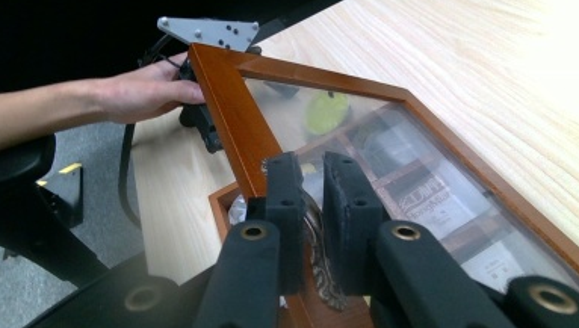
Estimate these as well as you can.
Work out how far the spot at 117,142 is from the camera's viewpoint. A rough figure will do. 1.6 metres
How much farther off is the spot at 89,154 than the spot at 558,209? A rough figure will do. 1.3 metres
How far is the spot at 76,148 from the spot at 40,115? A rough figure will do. 1.6 metres
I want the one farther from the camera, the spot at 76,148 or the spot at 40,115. the spot at 76,148
